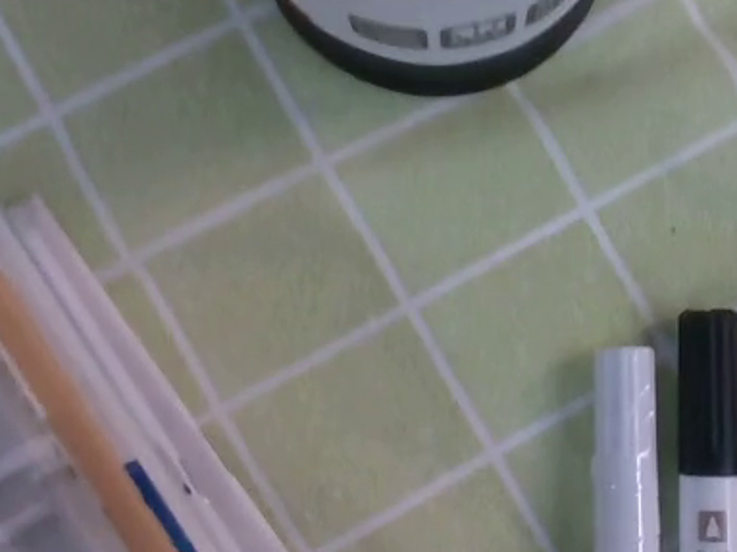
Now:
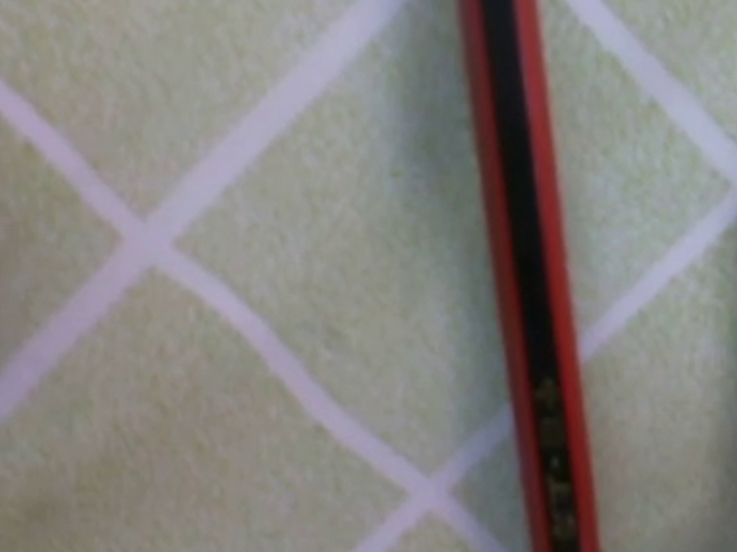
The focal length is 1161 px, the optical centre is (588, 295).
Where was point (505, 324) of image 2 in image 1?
out of view
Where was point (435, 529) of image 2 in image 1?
out of view
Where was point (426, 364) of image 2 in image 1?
out of view
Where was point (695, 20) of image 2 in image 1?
out of view
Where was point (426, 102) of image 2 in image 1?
out of view
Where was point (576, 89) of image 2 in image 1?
out of view
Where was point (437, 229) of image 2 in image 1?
out of view
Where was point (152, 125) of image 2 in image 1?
out of view
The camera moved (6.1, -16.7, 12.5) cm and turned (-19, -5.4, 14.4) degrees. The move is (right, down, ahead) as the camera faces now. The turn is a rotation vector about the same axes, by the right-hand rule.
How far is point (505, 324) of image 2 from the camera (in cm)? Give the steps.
In image 1: out of view, so can't triangulate
Estimated depth ≈ 11.7 cm
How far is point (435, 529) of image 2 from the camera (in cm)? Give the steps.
In image 1: out of view, so can't triangulate
Estimated depth ≈ 12.7 cm
